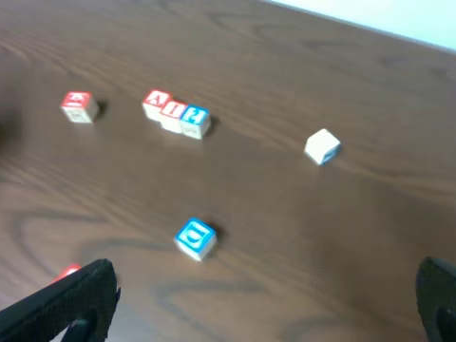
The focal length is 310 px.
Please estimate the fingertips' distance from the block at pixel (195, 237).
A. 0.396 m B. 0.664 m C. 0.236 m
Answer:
C. 0.236 m
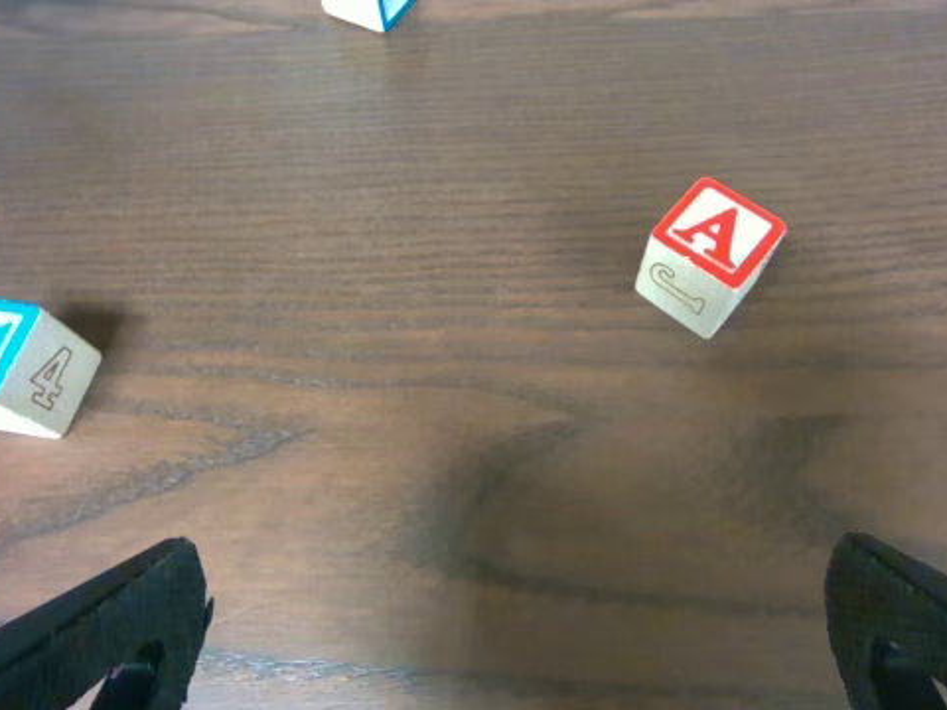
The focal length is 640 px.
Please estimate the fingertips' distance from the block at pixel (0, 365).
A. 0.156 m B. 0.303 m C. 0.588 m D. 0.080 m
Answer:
A. 0.156 m
